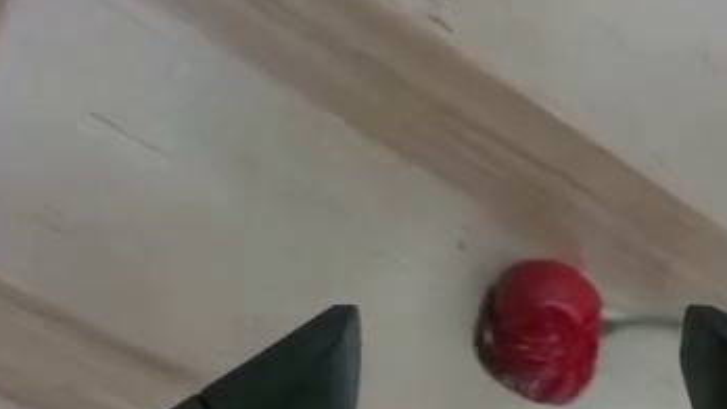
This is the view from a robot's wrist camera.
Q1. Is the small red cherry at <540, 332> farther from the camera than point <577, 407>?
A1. no

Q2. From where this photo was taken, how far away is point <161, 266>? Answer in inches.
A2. Approximately 4.9 in.

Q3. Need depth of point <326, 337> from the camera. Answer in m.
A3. About 0.094 m.

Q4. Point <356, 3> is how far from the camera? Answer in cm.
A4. Around 10.5 cm.

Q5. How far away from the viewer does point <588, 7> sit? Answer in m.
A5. It's roughly 0.100 m from the lens.

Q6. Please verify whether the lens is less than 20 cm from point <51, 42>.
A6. yes

